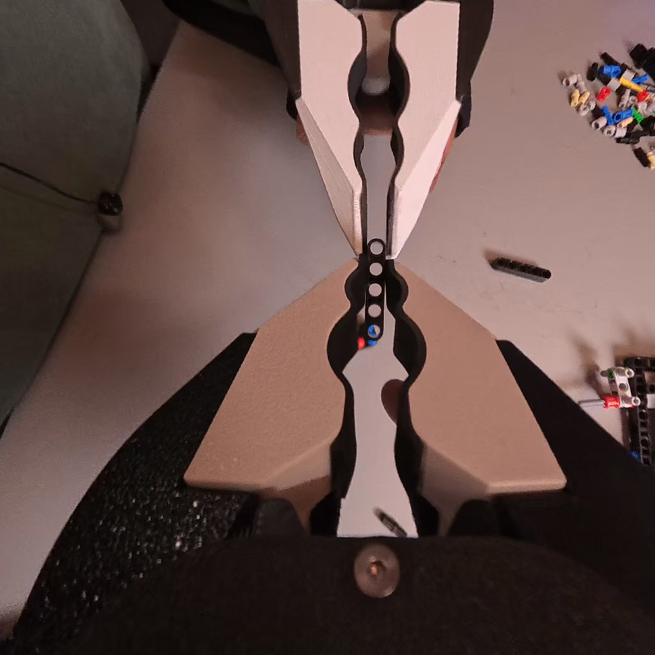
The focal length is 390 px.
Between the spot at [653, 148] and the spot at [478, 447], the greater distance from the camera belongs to the spot at [653, 148].
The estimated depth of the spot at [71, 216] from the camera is 23.3 cm.
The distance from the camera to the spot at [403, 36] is 13.9 cm.
